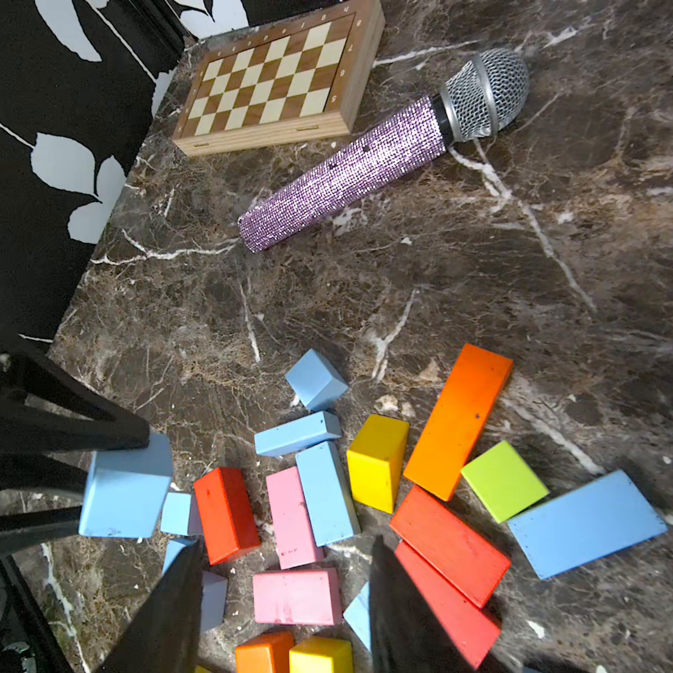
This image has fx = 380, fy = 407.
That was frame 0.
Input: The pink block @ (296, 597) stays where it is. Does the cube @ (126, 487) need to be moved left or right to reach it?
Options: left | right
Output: right
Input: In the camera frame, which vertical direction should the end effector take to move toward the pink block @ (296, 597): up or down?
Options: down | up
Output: down
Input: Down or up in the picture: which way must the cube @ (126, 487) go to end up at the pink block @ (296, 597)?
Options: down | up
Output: down
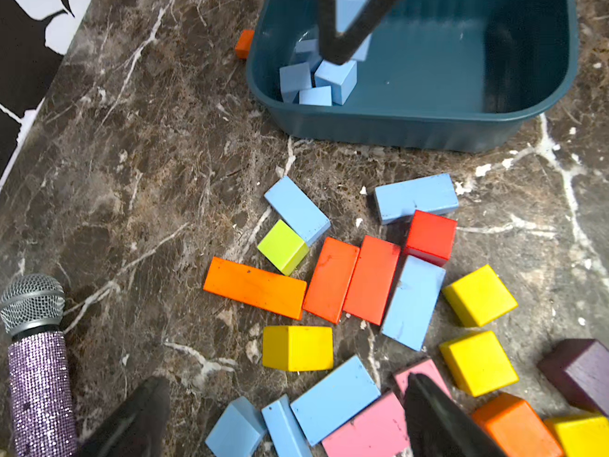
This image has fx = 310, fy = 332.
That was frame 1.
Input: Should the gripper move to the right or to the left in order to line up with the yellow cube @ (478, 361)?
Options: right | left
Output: right
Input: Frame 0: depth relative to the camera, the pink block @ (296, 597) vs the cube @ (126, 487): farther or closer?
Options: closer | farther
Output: farther
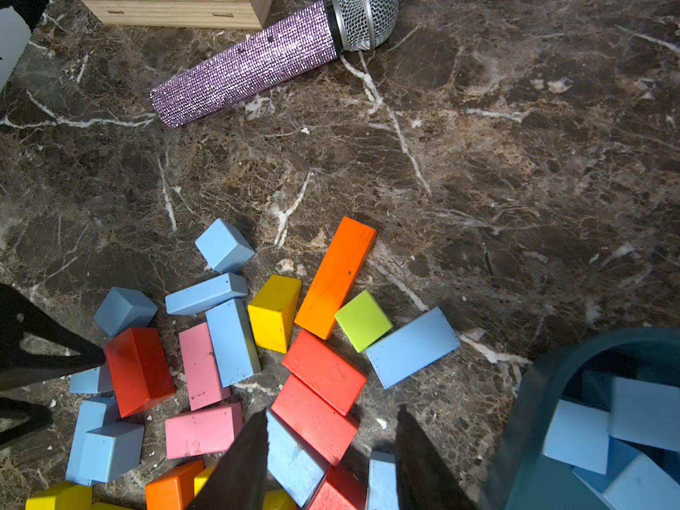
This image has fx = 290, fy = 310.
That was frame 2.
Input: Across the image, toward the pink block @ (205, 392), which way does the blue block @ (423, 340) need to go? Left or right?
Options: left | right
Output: left
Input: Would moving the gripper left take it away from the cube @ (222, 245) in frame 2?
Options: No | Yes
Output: No
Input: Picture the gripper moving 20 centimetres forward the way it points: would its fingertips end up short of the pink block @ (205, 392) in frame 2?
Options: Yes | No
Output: No
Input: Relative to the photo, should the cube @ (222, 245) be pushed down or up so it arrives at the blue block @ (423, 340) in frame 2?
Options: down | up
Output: down
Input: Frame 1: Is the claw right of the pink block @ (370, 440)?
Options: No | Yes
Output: No
